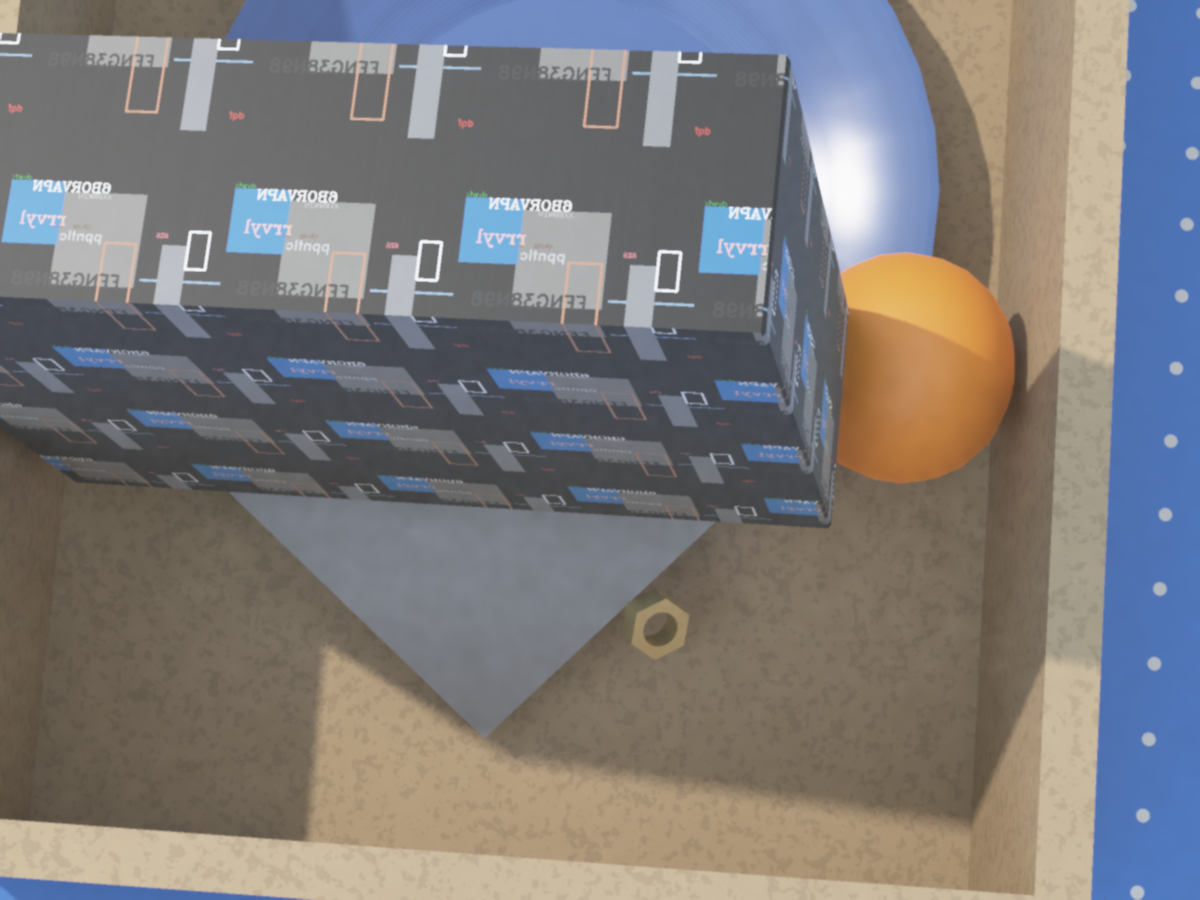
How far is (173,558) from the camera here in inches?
30.66

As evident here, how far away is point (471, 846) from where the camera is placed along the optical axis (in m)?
0.766

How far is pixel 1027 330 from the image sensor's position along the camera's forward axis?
72.7 cm

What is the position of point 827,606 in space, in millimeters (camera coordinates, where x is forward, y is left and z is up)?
(777, -67, -46)

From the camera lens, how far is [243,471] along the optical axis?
70.2 centimetres

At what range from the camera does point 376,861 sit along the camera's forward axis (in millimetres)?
649

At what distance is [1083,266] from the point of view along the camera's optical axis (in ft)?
2.211

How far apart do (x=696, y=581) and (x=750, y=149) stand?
24.9 cm

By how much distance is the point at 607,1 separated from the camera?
802 millimetres

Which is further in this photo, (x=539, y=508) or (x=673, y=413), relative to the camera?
(x=539, y=508)

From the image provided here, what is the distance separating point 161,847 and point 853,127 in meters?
0.299

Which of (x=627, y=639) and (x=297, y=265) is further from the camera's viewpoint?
(x=627, y=639)

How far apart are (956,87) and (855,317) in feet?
0.414

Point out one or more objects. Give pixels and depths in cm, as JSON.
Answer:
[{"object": "box", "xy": [420, 275], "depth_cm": 55.5}]

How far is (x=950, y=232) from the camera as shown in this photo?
795 millimetres

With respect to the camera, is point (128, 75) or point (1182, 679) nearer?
point (128, 75)

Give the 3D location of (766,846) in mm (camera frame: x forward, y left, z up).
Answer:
(766, -48, -115)

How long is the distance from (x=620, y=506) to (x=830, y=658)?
11.0 cm
